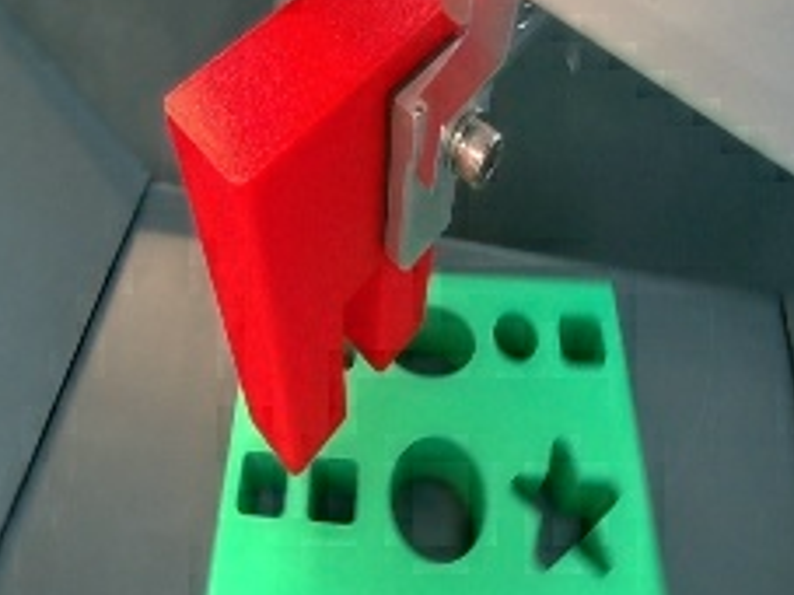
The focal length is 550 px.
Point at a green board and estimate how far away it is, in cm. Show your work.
Position in the image: (480, 519)
Endpoints: (222, 509), (648, 509)
Size in pixels = 648 - 222 = 426 px
Physical size: about 22.9 cm
Depth = focal length * physical size / size in pixels = 550 * 22.9 / 426 = 29.6 cm
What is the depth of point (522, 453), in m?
0.30
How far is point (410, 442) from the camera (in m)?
0.31
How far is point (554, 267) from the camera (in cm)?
41.6
